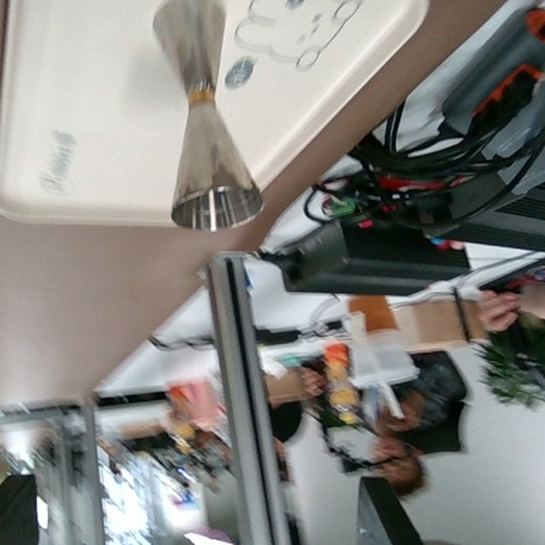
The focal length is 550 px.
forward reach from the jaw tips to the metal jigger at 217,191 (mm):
109
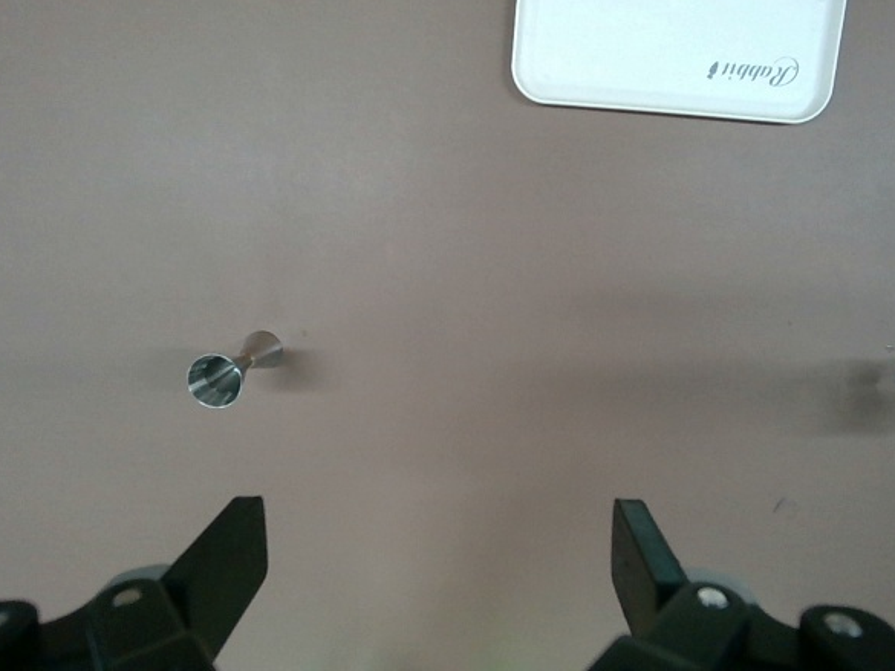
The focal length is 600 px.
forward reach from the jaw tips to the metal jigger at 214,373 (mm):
360
